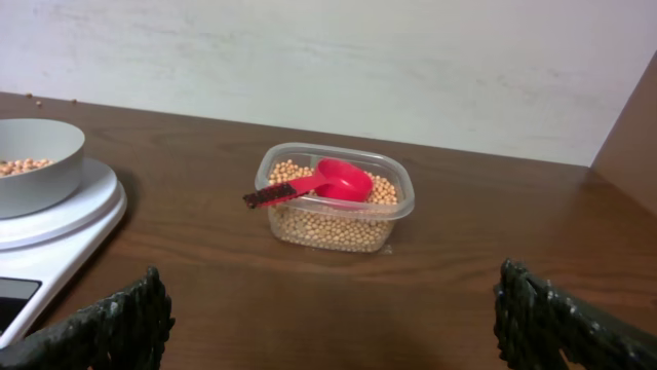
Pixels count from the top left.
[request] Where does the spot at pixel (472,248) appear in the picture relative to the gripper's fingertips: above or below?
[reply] The spot at pixel (472,248) appears above the gripper's fingertips in the picture.
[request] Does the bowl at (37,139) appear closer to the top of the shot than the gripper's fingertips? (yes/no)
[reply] Yes.
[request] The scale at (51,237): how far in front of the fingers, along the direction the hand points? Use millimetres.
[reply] About 160 mm, forward only.
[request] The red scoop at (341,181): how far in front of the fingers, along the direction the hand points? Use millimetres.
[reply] About 248 mm, forward only.
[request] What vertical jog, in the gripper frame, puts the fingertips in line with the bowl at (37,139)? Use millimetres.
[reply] Go 26 mm down.
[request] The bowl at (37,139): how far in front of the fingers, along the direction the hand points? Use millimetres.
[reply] About 243 mm, forward only.
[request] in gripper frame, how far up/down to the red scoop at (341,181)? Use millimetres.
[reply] Move the gripper 73 mm down.
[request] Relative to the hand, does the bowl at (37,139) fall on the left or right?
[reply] Left for the bowl at (37,139).
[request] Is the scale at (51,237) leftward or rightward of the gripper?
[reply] Should be left.
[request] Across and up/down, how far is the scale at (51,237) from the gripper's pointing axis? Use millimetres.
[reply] It's 231 mm left and 86 mm down.
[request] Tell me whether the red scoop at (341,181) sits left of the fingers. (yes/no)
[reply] No.
